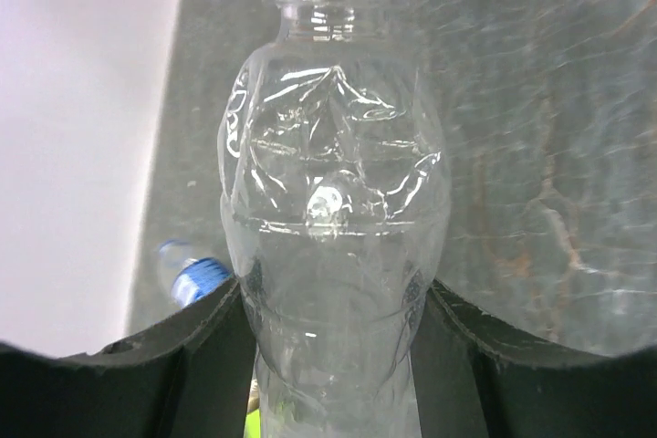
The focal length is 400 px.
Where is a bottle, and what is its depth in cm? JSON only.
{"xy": [192, 274], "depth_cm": 36.5}
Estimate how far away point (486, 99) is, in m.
0.23
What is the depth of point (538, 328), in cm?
20.1
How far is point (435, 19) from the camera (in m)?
0.26
